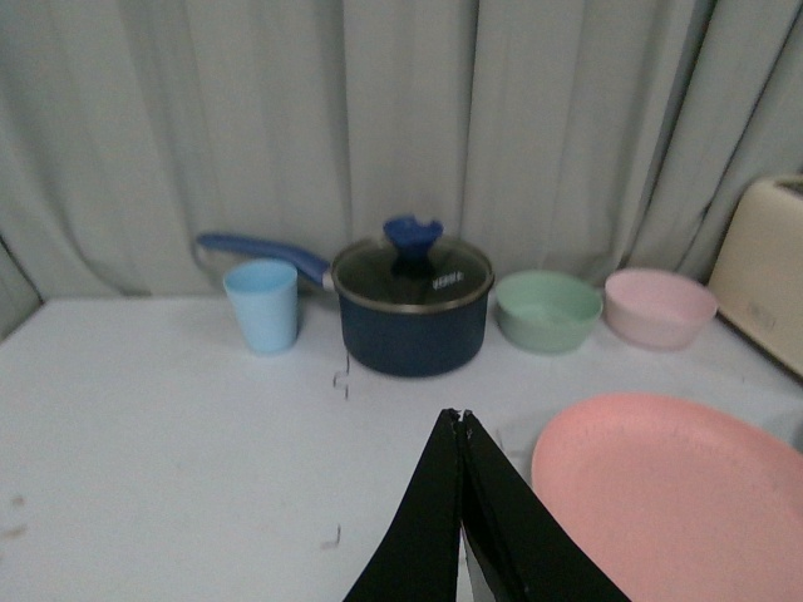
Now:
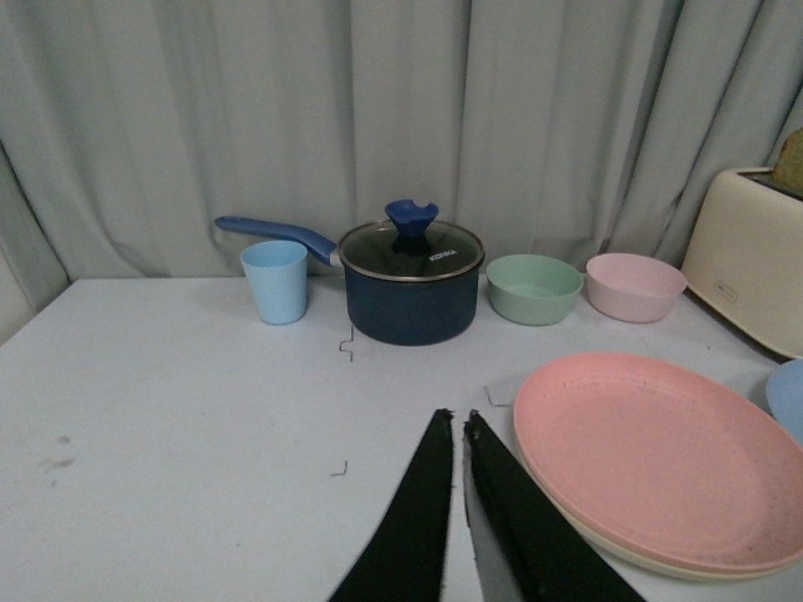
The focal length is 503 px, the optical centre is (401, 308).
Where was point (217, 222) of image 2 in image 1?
[199, 239]
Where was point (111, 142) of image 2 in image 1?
[77, 152]
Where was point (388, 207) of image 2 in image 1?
[386, 226]
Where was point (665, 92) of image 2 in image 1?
[696, 94]
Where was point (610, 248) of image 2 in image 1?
[630, 263]
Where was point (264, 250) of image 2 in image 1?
[249, 272]
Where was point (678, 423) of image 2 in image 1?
[717, 478]
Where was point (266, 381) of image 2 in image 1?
[251, 424]
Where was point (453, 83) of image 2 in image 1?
[459, 85]
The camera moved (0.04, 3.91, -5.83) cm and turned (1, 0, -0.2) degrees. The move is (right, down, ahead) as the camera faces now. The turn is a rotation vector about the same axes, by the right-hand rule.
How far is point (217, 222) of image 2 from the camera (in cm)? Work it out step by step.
Match in image 1: (199, 239)
Lens distortion: small
Without the rotation = (199, 239) rotated by (-1, 0, 0.2) degrees = (200, 247)
Disparity in y = 247 - 222 = 25 px
Pixels from centre = 247 - 308 = -61 px
Depth = (focal length * move down - pixels from centre * move ahead) / disparity = (503 * 3.91 - (-61) * (-5.83)) / 25 = (1966.73 - 355.63) / 25 = 1611.1 / 25 = 64.4 cm
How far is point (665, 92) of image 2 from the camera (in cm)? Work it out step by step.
Match in image 1: (696, 94)
Lens distortion: small
Without the rotation = (696, 94) rotated by (-1, 0, 0.2) degrees = (695, 105)
Disparity in x = 695 - 665 = 30 px
Pixels from centre = 695 - 401 = 294 px
Depth = (focal length * move right - pixels from centre * move ahead) / disparity = (503 * 0.04 - 294 * (-5.83)) / 30 = (20.12 - (-1714.02)) / 30 = 1734.14 / 30 = 57.8 cm
